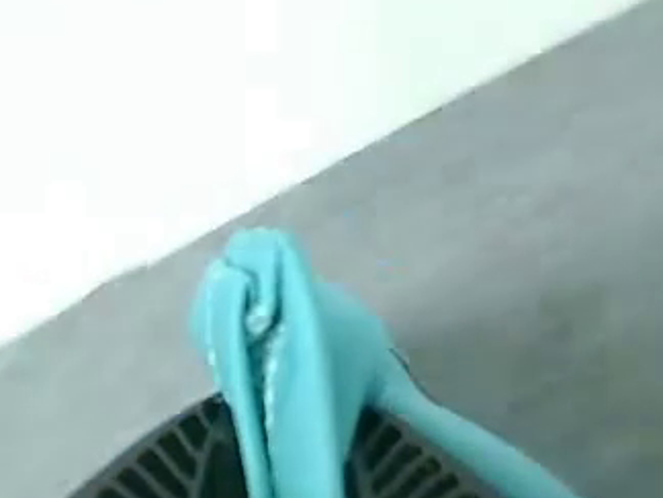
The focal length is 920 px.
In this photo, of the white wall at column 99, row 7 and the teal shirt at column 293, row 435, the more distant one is the white wall.
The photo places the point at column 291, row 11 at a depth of 17 inches.
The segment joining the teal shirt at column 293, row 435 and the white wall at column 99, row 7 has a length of 13 inches.
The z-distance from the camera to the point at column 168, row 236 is 20 inches.
